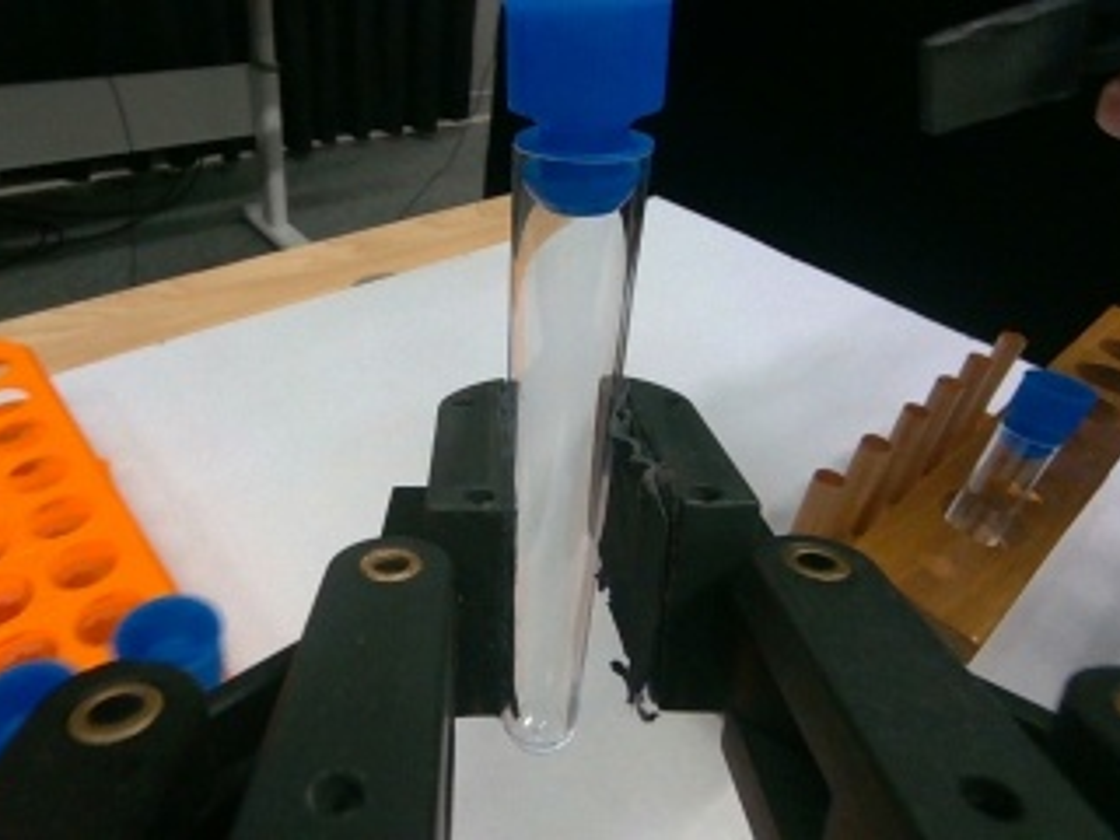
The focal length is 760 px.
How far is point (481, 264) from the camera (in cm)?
48.4
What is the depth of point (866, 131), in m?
0.899
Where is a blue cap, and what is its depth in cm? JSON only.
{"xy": [1051, 404], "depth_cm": 18.6}
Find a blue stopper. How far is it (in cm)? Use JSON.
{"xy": [8, 694], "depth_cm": 10.9}
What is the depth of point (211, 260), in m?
1.745
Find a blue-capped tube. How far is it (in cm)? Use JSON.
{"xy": [586, 43], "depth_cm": 5.9}
